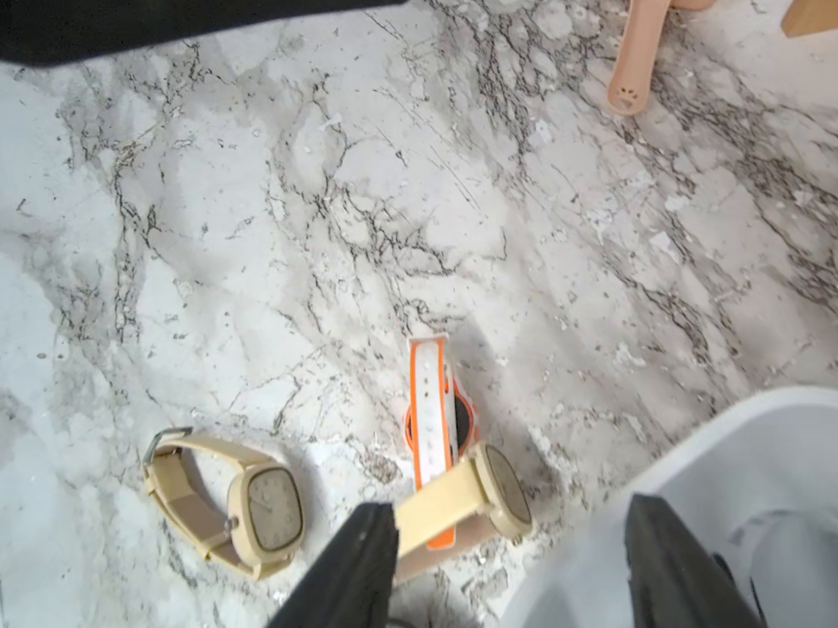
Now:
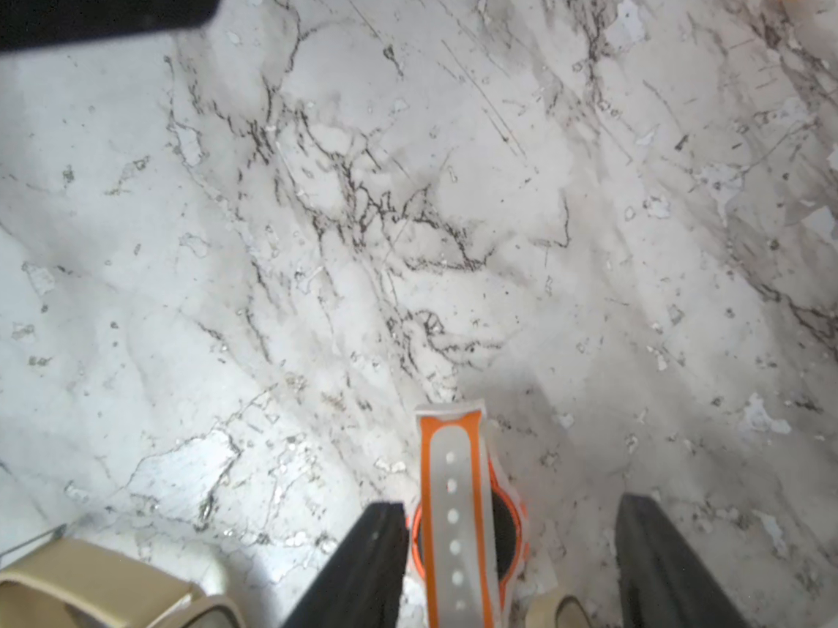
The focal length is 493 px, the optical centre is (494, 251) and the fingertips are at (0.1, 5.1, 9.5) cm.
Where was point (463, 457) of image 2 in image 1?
[434, 363]
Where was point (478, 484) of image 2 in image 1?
[443, 380]
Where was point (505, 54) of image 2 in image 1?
[468, 153]
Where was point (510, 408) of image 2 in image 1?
[469, 355]
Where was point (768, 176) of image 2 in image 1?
[628, 215]
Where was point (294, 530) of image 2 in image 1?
[332, 433]
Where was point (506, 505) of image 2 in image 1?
[463, 403]
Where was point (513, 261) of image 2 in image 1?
[471, 269]
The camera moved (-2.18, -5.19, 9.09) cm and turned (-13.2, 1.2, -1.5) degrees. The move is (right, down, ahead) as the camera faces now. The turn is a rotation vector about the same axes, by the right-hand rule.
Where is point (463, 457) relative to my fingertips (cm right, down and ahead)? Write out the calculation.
Match in image 1: (434, 363)
Lens distortion: small
Without the rotation = (434, 363) rotated by (13.2, -1.2, 1.5) degrees = (424, 246)
Shift in y = 246 - 457 = -211 px
Pixels from centre = 246 - 251 = -5 px
Depth = (focal length * move down - pixels from centre * move ahead) / shift = (493 * (-5.19) - (-5) * 9.09) / (-211) = (-2558.67 - (-45.45)) / (-211) = -2513.22 / (-211) = 11.9 cm
Right of the camera ~ -0.8 cm
Down from the camera ~ 4.6 cm
From the fingertips = (right, down, depth) - fingertips = (-0.8, 4.6, 11.9) - (0.1, 5.1, 9.5) = (-0.9, -0.5, 2.4) cm
Would the fingertips close on that exact spot? no
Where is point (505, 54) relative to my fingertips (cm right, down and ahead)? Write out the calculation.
Match in image 1: (468, 153)
Lens distortion: small
Without the rotation = (468, 153) rotated by (13.2, -1.2, 1.5) degrees = (460, 26)
Shift in x = 460 - 505 = -45 px
Pixels from centre = 460 - 494 = -34 px
Depth = (focal length * move right - pixels from centre * move ahead) / shift = (493 * (-2.18) - (-34) * 9.09) / (-45) = (-1074.74 - (-309.06)) / (-45) = -765.68 / (-45) = 17.0 cm
Right of the camera ~ 0.4 cm
Down from the camera ~ -6.3 cm
From the fingertips = (right, down, depth) - fingertips = (0.4, -6.3, 17.0) - (0.1, 5.1, 9.5) = (0.3, -11.4, 7.5) cm
Would the fingertips close on that exact spot? no
